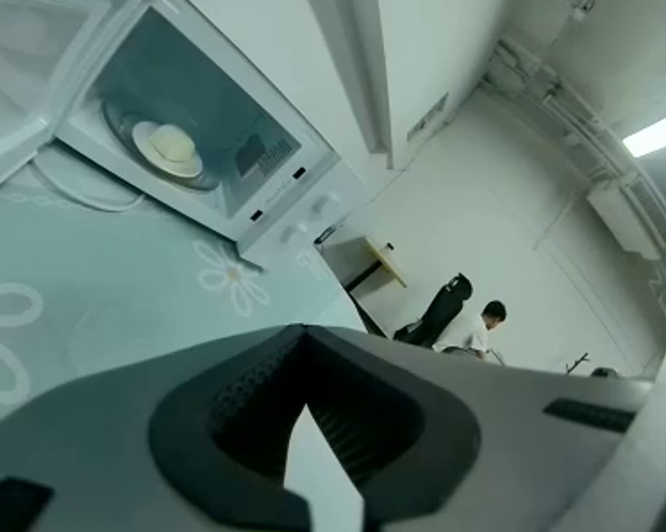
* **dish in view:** Yes.
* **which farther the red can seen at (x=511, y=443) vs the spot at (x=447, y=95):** Not in this picture.
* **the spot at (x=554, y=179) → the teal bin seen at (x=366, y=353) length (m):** Not in this picture.
